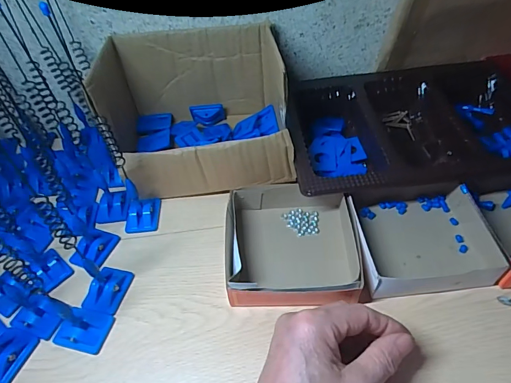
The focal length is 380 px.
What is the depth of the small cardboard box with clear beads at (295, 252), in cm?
36.7
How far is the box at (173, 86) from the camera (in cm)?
44.9
